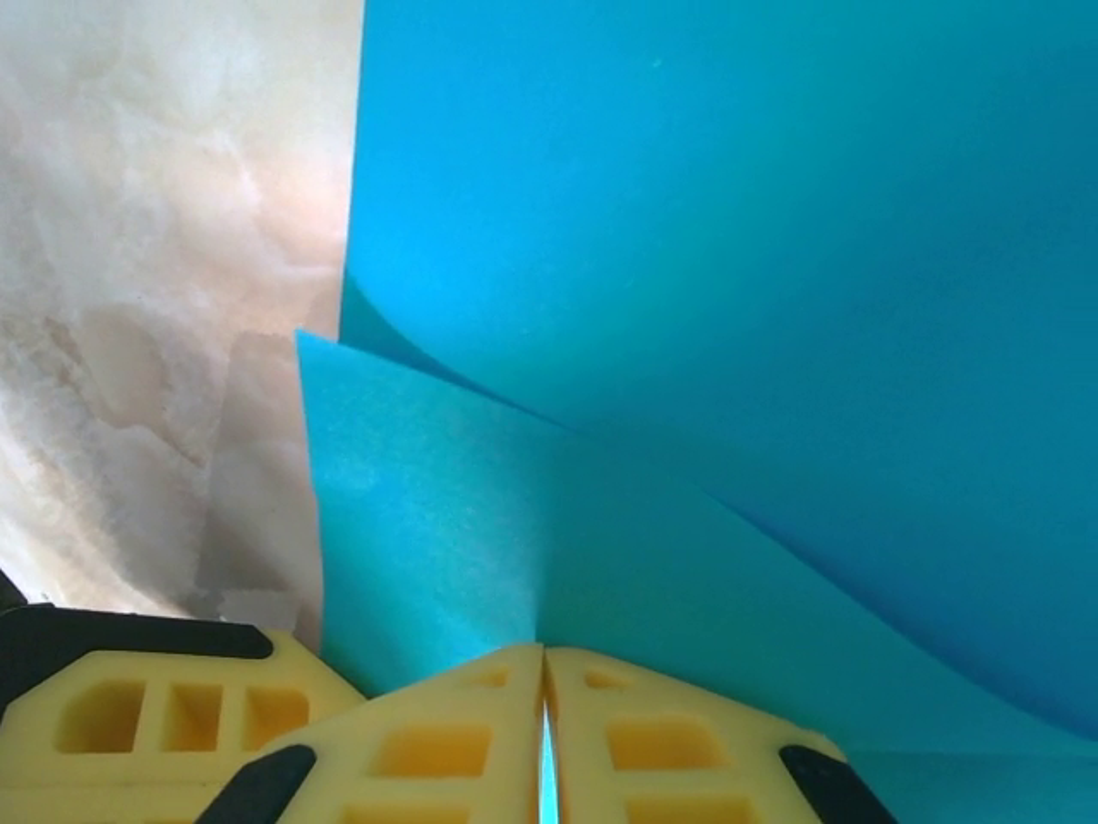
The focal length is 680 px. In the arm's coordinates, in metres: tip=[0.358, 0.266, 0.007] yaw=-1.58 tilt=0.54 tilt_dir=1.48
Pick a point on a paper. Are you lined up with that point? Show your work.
Paper: pixel (719, 294)
Spot straight below the gripper: (554, 674)
Error right in the image ≈ 0.019 m
Error up in the image ≈ 0.056 m
Image right, in the arm's axes = (cos(yaw), sin(yaw)) = (cos(-1.58), sin(-1.58)) = (-0.009, -1.000)
Image up, in the arm's axes = (-sin(yaw), cos(yaw)) = (1.000, -0.009)
Move = error right × image right + error up × image up = 0.019 × (-0.009, -1.000) + 0.056 × (1.000, -0.009) = (0.056, -0.020) m
Target = tip + move = (0.358, 0.266) + (0.056, -0.020) = (0.414, 0.246) m
Distance to move = √(0.056² + (-0.020)²) = 0.059 m
Lined up (within 0.02 m)? 0.059 ≥ 0.02, so no
